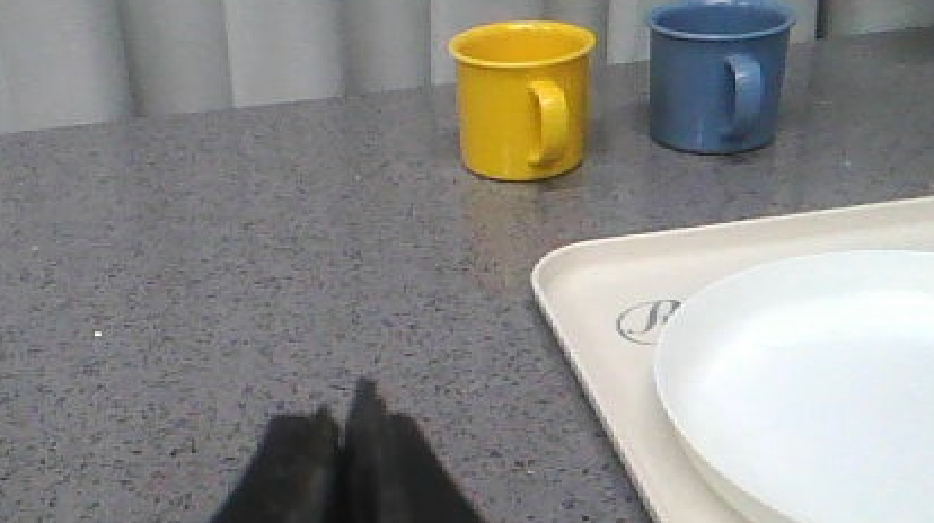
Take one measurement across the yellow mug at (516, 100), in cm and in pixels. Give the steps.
True size ≈ 6.6 cm
Opposite edges: (459, 100), (587, 100)
Size in the image = 587 - 459 = 128 px
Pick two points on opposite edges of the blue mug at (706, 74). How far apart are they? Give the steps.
True size ≈ 6.7 cm
Opposite edges: (650, 74), (783, 74)
Size in the image = 783 - 650 = 133 px
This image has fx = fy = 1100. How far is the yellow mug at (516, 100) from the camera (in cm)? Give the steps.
Depth = focal length × true size / size in the image = 1100 × 6.6 / 128 = 56.7 cm
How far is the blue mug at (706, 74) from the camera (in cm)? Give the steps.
Depth = focal length × true size / size in the image = 1100 × 6.7 / 133 = 55.4 cm
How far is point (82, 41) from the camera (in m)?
0.703
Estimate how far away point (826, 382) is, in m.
0.397
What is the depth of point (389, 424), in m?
0.110
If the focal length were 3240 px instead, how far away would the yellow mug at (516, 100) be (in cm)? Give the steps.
Depth = focal length × true size / size in the image = 3240 × 6.6 / 128 = 167.1 cm
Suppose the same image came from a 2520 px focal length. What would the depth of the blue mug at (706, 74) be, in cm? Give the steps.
Depth = focal length × true size / size in the image = 2520 × 6.7 / 133 = 126.9 cm
